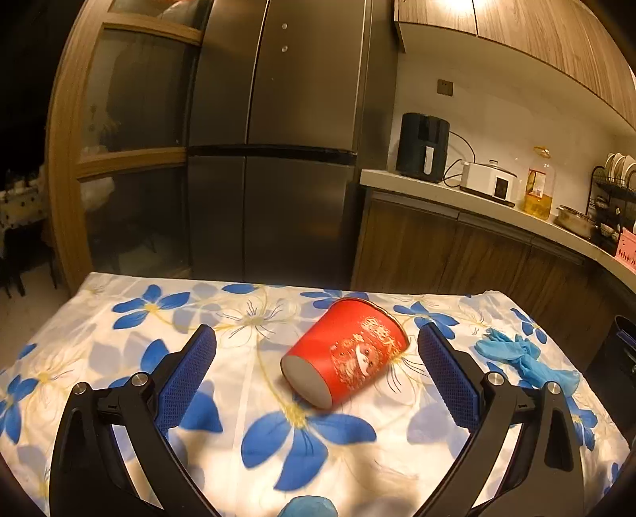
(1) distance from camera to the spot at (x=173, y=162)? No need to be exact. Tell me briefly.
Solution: Close to 850 mm.
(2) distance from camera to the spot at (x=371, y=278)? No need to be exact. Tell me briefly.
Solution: Close to 864 mm.
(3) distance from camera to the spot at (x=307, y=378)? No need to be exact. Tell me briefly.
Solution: Close to 152 mm.
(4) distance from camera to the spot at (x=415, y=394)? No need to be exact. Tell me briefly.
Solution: Close to 177 mm.
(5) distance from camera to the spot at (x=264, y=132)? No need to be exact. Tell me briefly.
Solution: Close to 686 mm.
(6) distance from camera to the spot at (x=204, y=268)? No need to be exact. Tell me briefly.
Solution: Close to 1021 mm.
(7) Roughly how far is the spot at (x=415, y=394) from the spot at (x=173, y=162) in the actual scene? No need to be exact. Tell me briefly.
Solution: Somewhere around 1100 mm.
